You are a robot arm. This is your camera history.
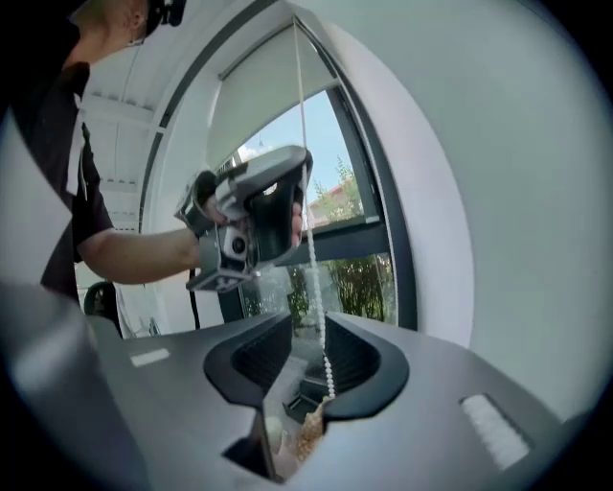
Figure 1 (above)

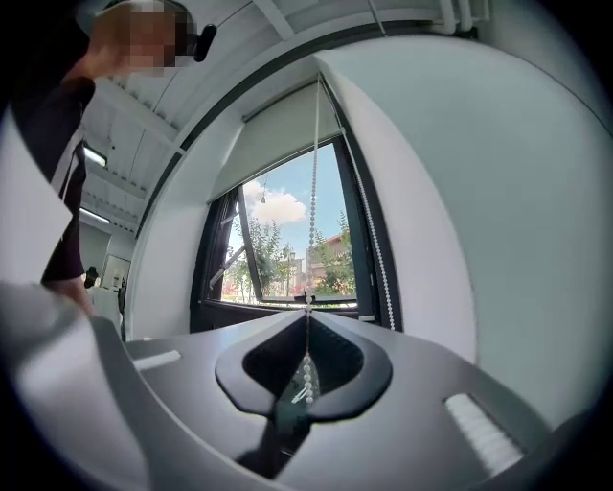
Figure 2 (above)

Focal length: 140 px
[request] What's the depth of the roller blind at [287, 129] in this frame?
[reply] About 57.2 centimetres.
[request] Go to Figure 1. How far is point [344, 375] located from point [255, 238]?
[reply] About 16.6 centimetres.
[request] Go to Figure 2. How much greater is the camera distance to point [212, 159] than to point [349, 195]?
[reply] About 31.0 centimetres.
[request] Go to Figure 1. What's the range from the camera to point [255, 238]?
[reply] About 17.7 centimetres.
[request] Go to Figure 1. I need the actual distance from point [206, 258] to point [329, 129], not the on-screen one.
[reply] About 57.1 centimetres.
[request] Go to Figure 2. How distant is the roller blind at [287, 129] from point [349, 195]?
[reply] About 49.8 centimetres.
